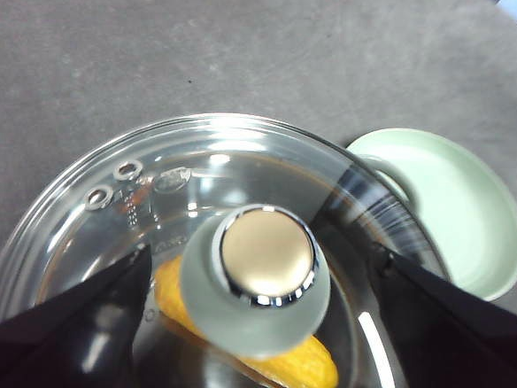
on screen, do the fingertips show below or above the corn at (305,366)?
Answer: above
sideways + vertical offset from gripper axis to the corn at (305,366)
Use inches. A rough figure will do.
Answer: right by 1 inch; down by 5 inches
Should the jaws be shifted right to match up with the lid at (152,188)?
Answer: no
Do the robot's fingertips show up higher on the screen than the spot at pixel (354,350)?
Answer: yes
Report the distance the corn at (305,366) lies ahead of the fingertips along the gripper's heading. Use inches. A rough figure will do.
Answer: 3 inches
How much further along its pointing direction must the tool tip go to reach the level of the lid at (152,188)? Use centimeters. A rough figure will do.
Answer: 13 centimeters
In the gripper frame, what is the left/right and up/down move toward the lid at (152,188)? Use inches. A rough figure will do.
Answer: left by 3 inches, down by 1 inch
